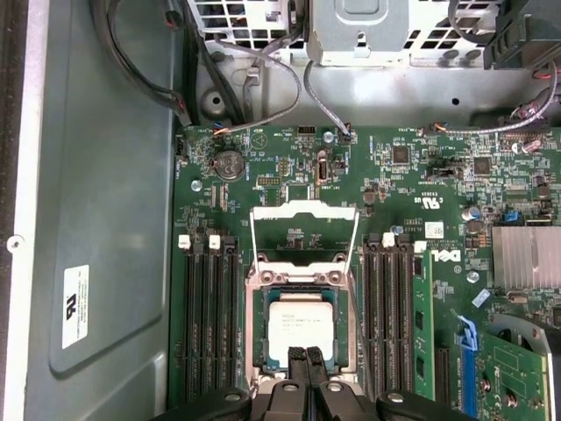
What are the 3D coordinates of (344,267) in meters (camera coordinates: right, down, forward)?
(0.042, 0.035, 0.227)

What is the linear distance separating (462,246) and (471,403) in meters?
0.104

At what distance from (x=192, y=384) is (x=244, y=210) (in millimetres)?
125

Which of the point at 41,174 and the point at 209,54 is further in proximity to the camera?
the point at 209,54

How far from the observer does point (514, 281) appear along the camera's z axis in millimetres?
231

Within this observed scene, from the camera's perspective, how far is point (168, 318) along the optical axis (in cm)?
24.3

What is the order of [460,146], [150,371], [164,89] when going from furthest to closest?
1. [460,146]
2. [150,371]
3. [164,89]

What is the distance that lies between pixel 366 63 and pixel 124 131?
0.131 metres

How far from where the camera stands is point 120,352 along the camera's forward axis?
0.572ft

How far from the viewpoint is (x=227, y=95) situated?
10.42 inches

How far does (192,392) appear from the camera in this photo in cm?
23.7

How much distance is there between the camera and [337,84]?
270 mm

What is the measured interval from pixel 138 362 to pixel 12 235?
0.124 m

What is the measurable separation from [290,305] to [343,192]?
0.087m

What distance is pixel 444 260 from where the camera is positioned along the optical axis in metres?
0.242

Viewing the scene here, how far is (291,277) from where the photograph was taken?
0.236 m

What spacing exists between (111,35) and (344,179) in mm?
164

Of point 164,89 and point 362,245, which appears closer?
point 164,89

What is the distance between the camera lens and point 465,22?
0.746 ft

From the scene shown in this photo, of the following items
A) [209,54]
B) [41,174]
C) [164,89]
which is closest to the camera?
[41,174]

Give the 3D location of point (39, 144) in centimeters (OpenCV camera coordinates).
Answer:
(-7.3, -2.1, 10.4)

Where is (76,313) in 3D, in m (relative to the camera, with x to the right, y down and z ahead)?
(-0.082, 0.039, 0.137)

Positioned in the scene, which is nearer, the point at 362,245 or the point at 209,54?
the point at 362,245
